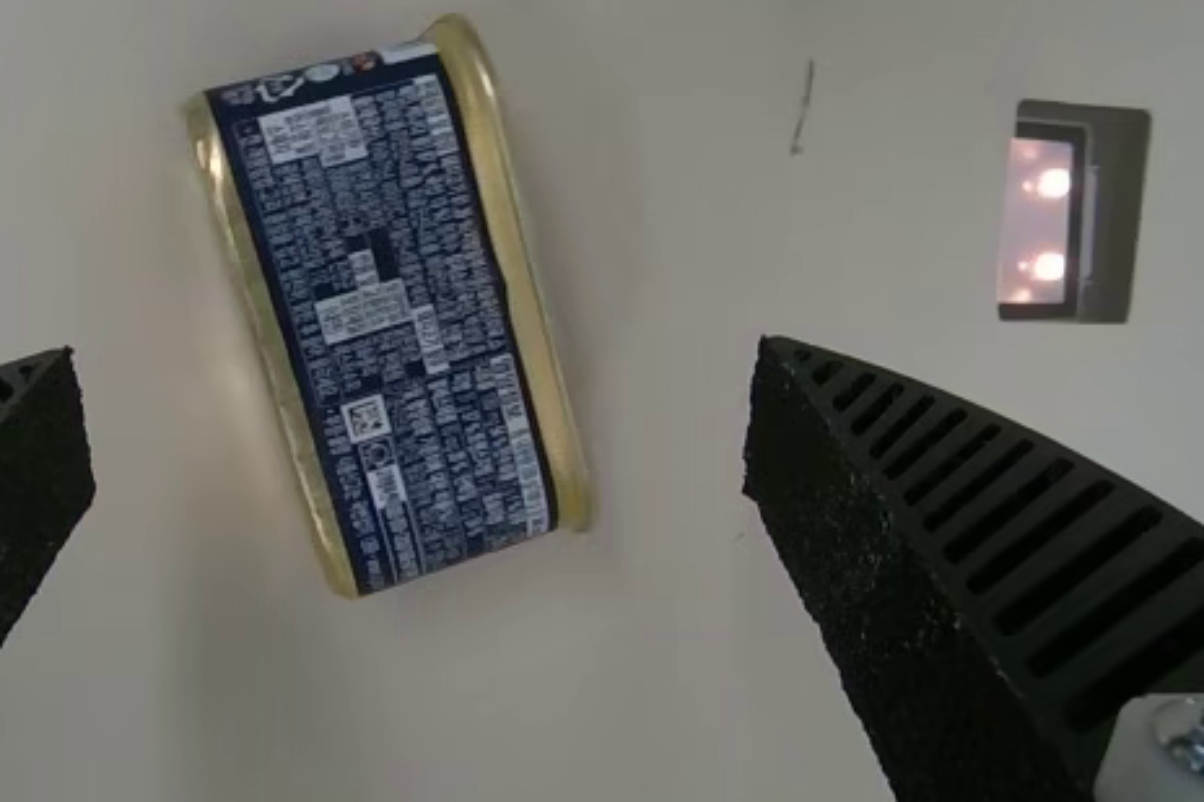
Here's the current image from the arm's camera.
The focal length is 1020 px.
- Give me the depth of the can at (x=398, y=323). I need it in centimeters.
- Depth: 17.5 centimeters.
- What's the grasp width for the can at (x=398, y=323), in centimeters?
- About 4.9 centimeters.
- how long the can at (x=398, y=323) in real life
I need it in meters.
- Maybe 0.090 meters.
